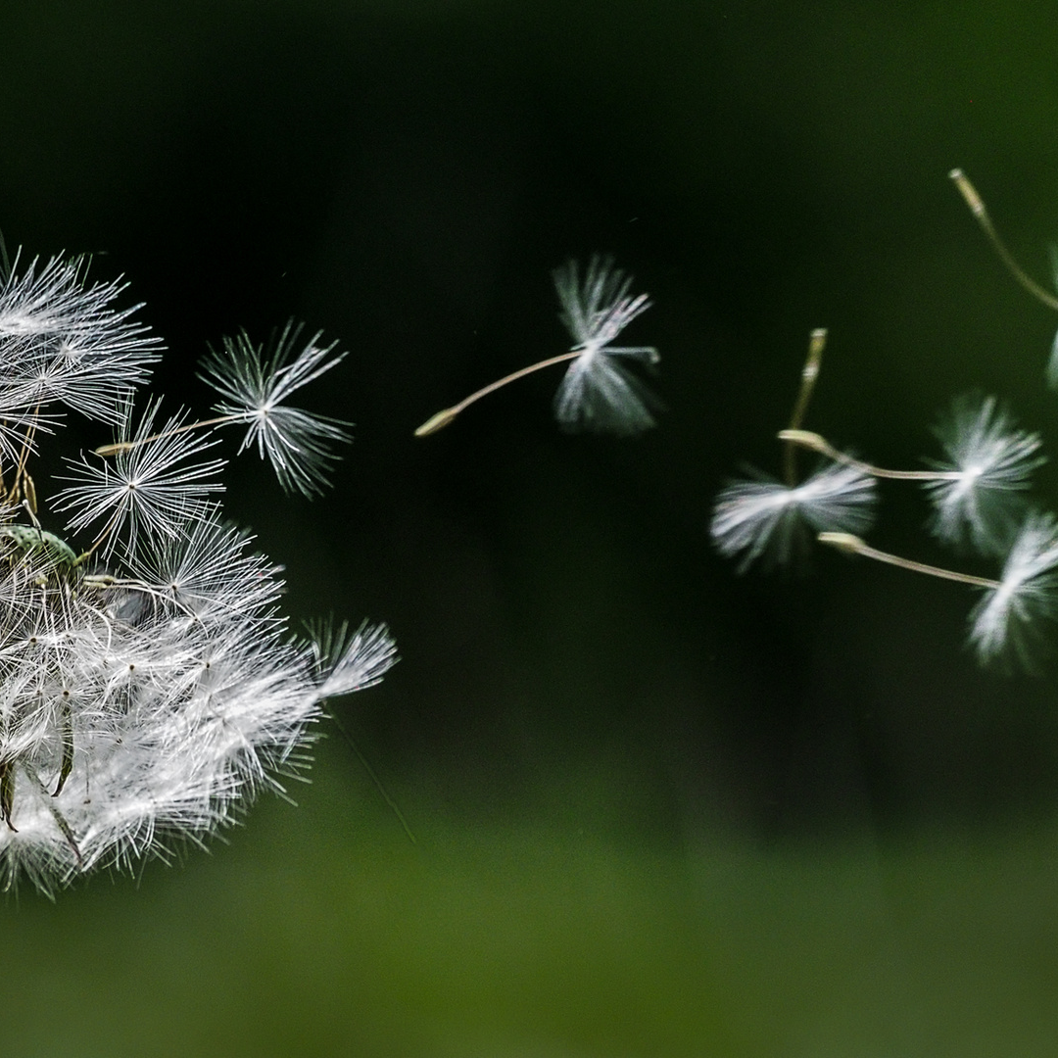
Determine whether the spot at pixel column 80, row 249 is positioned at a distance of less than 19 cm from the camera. Yes.
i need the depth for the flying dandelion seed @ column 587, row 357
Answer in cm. 8.8 cm.
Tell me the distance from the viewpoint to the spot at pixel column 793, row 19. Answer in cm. 9.1 cm.
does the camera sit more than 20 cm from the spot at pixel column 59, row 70 No.
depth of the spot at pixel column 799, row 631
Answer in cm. 9.0 cm.
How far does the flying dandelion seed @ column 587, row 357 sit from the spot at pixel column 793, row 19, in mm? 26 mm.
